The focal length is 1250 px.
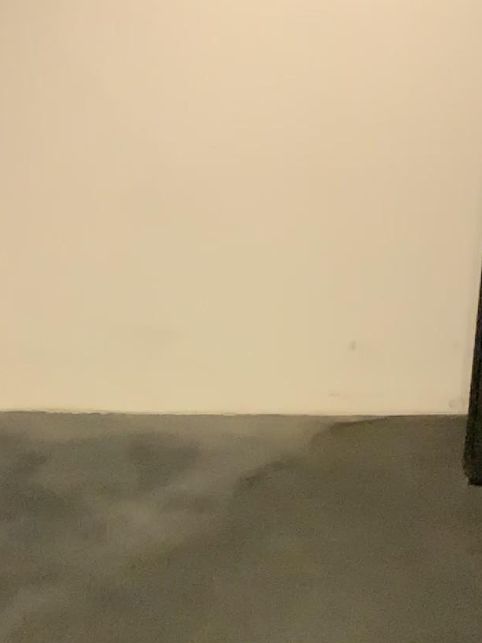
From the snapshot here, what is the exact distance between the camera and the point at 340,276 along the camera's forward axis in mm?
3567

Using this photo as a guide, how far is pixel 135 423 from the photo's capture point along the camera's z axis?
3659 mm

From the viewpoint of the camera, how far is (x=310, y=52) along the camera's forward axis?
3362mm

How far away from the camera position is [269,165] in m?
3.47

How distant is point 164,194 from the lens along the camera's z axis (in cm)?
350

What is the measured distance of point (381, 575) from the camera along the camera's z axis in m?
2.84

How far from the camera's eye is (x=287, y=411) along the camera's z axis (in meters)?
3.69

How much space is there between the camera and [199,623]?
266cm

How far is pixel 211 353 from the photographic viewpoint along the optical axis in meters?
3.67
